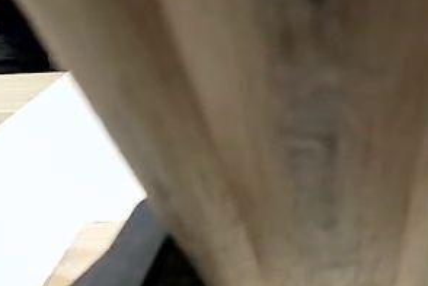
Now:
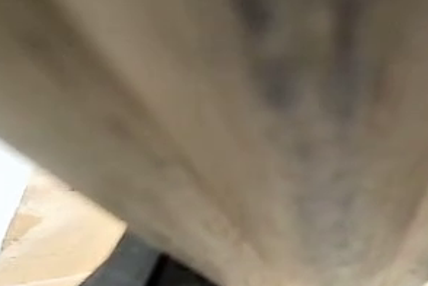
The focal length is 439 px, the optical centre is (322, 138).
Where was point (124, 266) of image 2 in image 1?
on the gripper
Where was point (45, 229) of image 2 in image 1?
hidden
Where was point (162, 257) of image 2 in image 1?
on the gripper
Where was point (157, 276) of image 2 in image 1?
on the gripper
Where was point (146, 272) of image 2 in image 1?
on the gripper
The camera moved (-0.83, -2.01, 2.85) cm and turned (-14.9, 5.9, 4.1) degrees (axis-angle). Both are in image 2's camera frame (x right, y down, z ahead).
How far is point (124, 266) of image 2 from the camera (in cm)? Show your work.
Match in image 1: it moves with the camera, so can't triangulate
Depth ≈ 6.5 cm
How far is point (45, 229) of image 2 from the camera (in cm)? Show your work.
Match in image 1: hidden, so can't triangulate
Depth ≈ 19.2 cm
